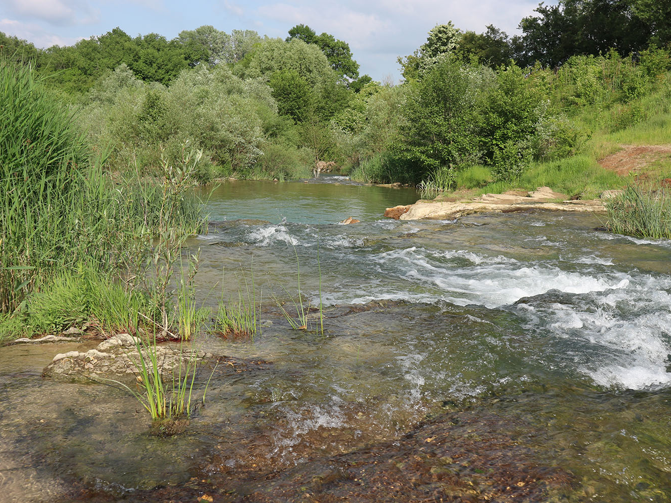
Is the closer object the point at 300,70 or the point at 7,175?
the point at 7,175

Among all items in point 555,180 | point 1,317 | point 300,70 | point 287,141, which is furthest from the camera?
point 300,70

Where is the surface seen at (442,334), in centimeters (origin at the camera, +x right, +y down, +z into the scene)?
(116, 90, 544)

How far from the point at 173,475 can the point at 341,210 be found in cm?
1742

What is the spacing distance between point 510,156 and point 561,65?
19.1 metres

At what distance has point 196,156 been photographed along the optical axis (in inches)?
191

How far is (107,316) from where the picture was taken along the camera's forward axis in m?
5.02

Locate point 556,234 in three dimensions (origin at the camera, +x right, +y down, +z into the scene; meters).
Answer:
(5.69, -0.45, 12.84)

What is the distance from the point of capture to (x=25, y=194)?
18.3ft

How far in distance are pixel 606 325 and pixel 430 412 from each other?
3133 mm

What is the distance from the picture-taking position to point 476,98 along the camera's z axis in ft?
81.2

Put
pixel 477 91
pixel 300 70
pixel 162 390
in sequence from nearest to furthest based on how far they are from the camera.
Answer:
pixel 162 390 < pixel 477 91 < pixel 300 70

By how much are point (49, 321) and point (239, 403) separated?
2584 millimetres

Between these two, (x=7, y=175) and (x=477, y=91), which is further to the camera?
(x=477, y=91)

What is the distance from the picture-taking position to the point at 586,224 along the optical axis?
13.9m

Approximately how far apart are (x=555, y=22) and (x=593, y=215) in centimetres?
2741

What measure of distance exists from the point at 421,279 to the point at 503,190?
13590 millimetres

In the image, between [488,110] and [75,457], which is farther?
[488,110]

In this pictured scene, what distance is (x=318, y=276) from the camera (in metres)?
8.86

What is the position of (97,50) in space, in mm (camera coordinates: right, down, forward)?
(-36322, -30856, 78040)

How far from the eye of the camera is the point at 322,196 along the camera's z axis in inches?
964

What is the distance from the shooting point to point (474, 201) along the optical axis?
18699 mm

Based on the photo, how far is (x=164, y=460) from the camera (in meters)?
3.01
